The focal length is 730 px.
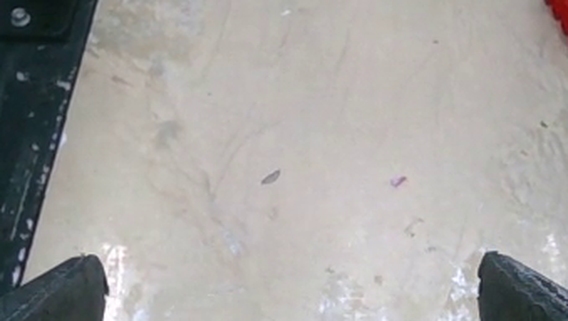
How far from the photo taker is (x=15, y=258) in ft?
1.400

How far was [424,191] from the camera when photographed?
0.449 m

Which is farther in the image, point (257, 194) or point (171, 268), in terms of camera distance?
point (257, 194)

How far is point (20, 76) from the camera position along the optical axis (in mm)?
508

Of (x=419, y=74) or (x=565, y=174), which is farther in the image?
(x=419, y=74)

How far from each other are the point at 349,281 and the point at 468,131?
0.445 ft

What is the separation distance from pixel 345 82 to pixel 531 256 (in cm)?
17.0

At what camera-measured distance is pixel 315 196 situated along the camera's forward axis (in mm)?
449

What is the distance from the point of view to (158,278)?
41.9cm

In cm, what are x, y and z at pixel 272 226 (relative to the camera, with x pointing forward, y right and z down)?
(43.7, -0.7, 4.0)

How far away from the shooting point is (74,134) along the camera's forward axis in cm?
48.1

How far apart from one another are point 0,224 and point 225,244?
13.7 cm

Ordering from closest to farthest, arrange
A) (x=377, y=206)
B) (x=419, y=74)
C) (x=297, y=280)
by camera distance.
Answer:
(x=297, y=280), (x=377, y=206), (x=419, y=74)

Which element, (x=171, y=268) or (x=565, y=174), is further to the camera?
(x=565, y=174)

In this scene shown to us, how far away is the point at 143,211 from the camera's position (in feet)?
1.464

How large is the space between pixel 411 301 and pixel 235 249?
0.106 m

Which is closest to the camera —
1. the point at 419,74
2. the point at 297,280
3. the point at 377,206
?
the point at 297,280

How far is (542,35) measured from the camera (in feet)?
1.713

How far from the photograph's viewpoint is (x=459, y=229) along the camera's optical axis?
0.432 metres

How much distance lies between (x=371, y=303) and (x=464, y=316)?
0.052 meters

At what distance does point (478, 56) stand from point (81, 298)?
1.417ft

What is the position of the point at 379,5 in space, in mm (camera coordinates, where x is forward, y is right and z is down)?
(545, 71, -115)

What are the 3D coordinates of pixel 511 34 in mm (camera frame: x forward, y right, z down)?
(525, 164, -91)
